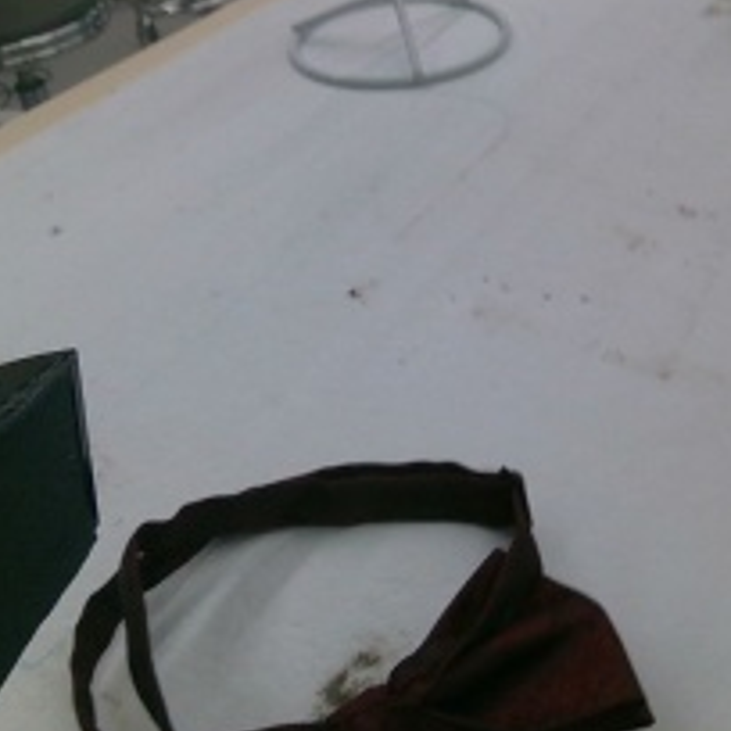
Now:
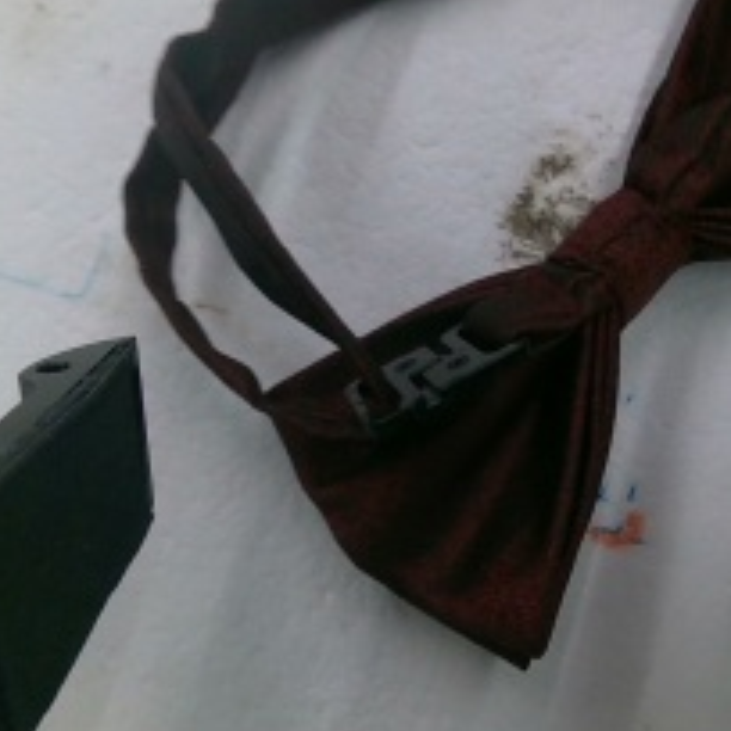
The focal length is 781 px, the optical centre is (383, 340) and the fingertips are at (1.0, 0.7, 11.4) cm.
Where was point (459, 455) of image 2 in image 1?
out of view
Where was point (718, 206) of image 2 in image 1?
[439, 709]
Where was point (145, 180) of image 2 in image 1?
[102, 599]
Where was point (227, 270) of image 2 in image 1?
[127, 675]
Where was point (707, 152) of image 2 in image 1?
[432, 670]
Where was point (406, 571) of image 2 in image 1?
out of view
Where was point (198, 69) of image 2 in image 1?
[154, 544]
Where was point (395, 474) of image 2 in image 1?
out of view
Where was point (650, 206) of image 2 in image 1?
[389, 697]
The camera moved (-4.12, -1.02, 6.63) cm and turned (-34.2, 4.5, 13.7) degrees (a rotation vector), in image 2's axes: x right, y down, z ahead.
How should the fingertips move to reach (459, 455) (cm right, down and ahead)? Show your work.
In image 1: out of view, so can't triangulate
Depth by eye ≈ 10.3 cm
Right of the camera = (x − centre x) × depth / focal length = (459 − 383) × 10.3 / 781 = 1.0 cm
Down from the camera = (y − centre y) × depth / focal length = (455 − 340) × 10.3 / 781 = 1.5 cm
Offset = (right, down, depth) − fingertips = (1.0, 1.5, 10.3) − (1.0, 0.7, 11.4) = (0.0, 0.8, -1.1) cm
Between the fingers? yes
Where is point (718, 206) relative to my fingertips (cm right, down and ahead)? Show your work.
In image 1: (439, 709)
Lens distortion: small
Without the rotation = (439, 709) rotated by (34.2, -4.5, -13.7) degrees = (399, 207)
Disparity in x = 399 − 718 = -319 px
Pixels from centre = 399 − 383 = 16 px
Depth = (focal length × move right − pixels from centre × move ahead) / disparity = (781 × (-4.12) − 16 × 6.63) / (-319) = (-3217.72 − 106.08) / (-319) = -3323.8 / (-319) = 10.4 cm
Right of the camera = (x − centre x) × depth / focal length = (718 − 383) × 10.4 / 781 = 4.5 cm
Down from the camera = (y − centre y) × depth / focal length = (206 − 340) × 10.4 / 781 = -1.8 cm
Offset = (right, down, depth) − fingertips = (4.5, -1.8, 10.4) − (1.0, 0.7, 11.4) = (3.5, -2.5, -1.0) cm
Between the fingers? no
